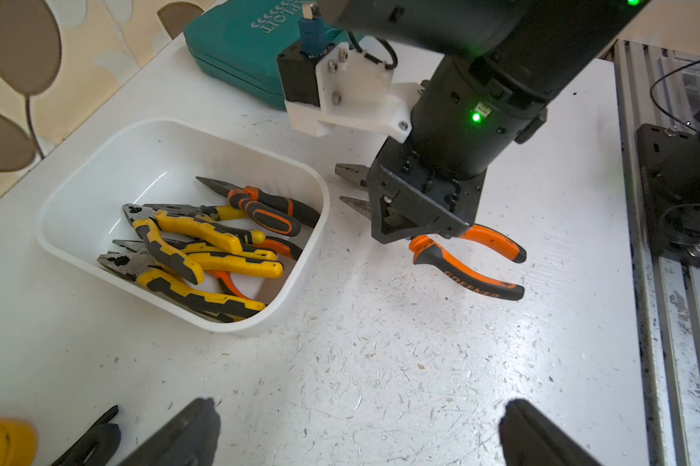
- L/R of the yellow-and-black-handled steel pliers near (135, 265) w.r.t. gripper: left
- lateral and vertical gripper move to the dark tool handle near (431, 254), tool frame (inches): 2.3 right, 1.2 down
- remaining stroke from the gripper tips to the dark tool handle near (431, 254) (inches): 6.0
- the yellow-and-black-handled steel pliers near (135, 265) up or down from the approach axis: down
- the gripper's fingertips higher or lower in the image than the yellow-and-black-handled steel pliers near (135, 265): lower
